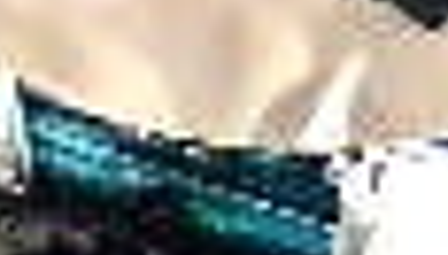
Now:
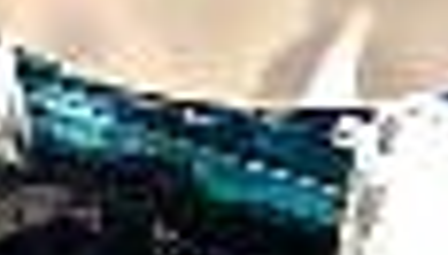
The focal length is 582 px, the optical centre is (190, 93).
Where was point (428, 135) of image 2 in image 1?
[416, 175]
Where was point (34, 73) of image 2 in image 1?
[34, 104]
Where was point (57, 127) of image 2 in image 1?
[56, 156]
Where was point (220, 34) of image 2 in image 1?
[219, 85]
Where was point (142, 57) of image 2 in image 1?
[145, 107]
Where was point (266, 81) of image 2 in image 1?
[263, 125]
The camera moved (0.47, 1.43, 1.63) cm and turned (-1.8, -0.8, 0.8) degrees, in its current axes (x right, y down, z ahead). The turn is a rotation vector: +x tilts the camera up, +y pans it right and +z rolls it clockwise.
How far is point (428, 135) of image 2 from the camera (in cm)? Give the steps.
Match in image 1: (416, 175)
Lens distortion: too large to triangulate
Depth by eye ~ 34.5 cm
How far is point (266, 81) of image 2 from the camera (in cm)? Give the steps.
Match in image 1: (263, 125)
Lens distortion: small
With the camera's turn undone = (263, 125) rotated by (1.8, 0.8, -0.8) degrees = (271, 106)
Parallax in y = 106 - 81 = 25 px
Pixels from centre = 106 - 93 = 13 px
Depth = (focal length * move down - pixels from centre * move ahead) / parallax = (582 * 1.43 - 13 * 1.63) / 25 = (832.26 - 21.19) / 25 = 811.07 / 25 = 32.4 cm
